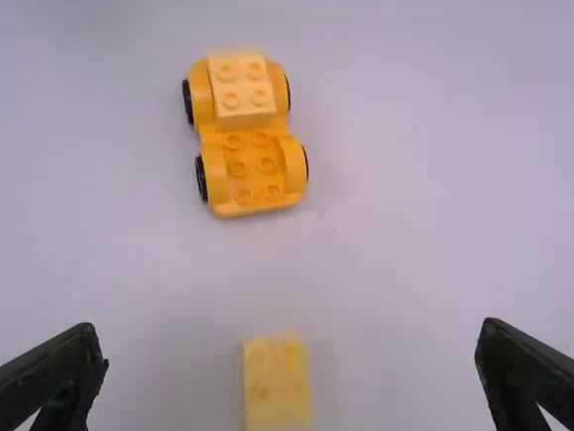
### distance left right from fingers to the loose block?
0.006 m to the left

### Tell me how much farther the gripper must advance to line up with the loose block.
0.061 m

